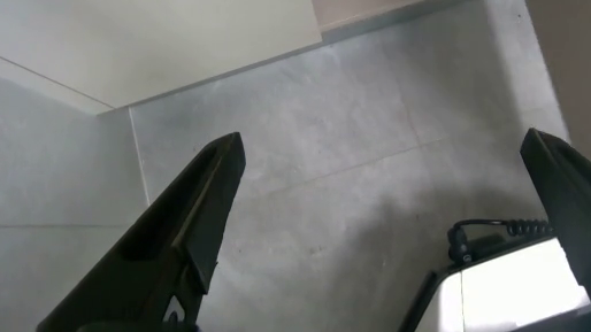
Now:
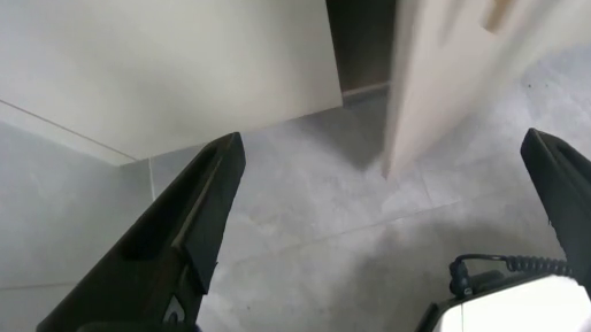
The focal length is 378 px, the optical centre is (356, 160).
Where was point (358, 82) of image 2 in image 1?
[335, 13]
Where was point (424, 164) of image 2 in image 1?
[411, 102]
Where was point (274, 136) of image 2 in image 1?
[255, 80]
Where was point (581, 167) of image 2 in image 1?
on the gripper
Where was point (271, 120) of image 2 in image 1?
[249, 59]
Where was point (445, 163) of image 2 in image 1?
[432, 100]
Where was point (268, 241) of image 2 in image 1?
[256, 186]
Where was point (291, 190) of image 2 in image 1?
[276, 134]
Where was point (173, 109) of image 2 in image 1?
[141, 46]
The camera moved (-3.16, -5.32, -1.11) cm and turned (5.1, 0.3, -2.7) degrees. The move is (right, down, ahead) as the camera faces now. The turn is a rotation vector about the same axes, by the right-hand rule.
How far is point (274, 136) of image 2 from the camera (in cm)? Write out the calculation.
In image 1: (255, 80)
Lens distortion: small
With the camera's turn undone = (255, 80) rotated by (-5.1, -0.3, 2.7) degrees = (257, 110)
Parallax in y = 110 - 136 = -26 px
Pixels from centre = 110 - 160 = -50 px
Depth = (focal length × move down - pixels from centre × move ahead) / parallax = (378 × (-5.32) - (-50) × (-1.11)) / (-26) = (-2010.96 - 55.5) / (-26) = -2066.46 / (-26) = 79.5 cm
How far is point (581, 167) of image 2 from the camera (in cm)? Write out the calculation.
In image 1: it moves with the camera, so can't triangulate
Depth by eye ≈ 9.6 cm
